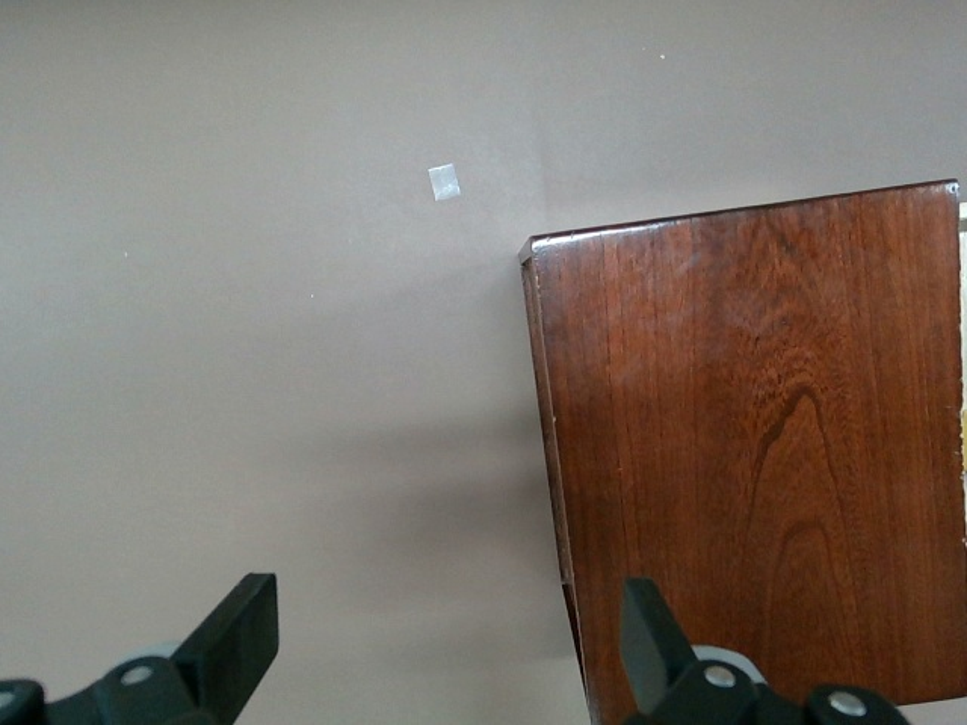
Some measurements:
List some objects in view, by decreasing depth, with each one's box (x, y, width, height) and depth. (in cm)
1. small white tape piece: [429, 163, 32, 38]; 54.4 cm
2. brown wooden box: [521, 181, 446, 544]; 36.3 cm

